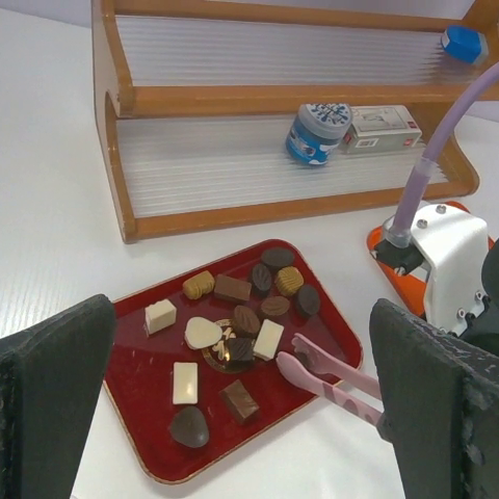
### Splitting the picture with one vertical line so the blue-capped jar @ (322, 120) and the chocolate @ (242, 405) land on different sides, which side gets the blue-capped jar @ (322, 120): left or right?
right

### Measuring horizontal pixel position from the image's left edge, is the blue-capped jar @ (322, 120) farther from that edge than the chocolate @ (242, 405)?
yes

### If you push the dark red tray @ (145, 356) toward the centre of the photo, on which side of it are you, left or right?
left

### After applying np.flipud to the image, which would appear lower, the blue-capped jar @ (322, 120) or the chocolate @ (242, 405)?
the blue-capped jar

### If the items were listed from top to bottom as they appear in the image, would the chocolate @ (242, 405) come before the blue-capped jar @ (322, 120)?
no

